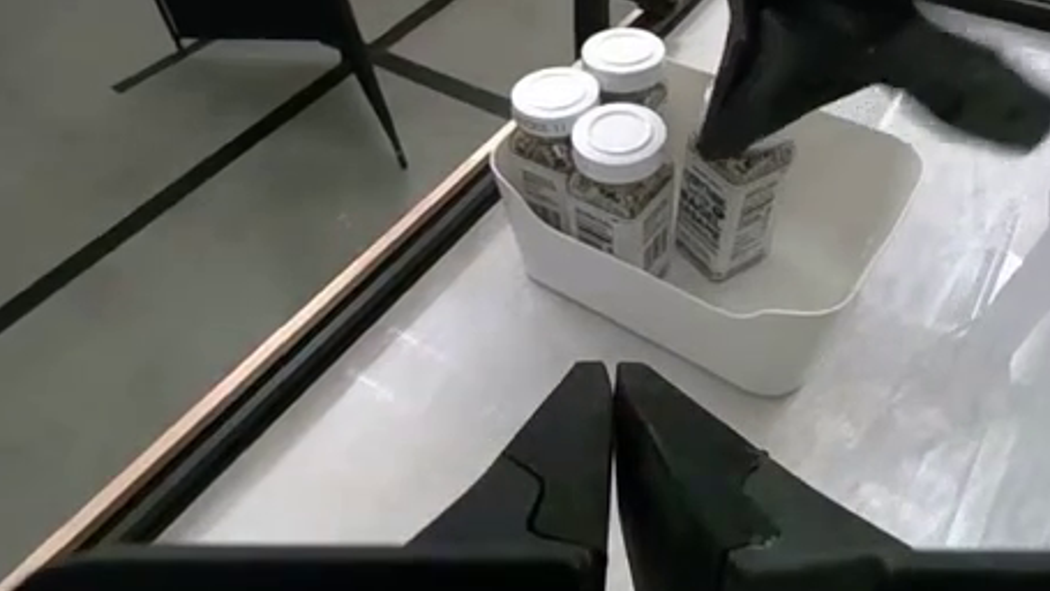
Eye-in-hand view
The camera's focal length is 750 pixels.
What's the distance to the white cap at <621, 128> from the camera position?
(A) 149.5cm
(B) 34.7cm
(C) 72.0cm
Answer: B
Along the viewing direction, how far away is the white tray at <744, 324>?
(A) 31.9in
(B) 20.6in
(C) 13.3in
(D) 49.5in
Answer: C
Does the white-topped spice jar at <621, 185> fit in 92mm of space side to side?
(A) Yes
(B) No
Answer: A
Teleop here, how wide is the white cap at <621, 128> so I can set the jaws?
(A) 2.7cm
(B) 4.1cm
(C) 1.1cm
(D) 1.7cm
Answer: B
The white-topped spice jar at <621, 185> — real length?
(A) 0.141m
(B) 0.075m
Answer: B
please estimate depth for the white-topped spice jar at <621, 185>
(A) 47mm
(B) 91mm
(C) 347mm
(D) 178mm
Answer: C
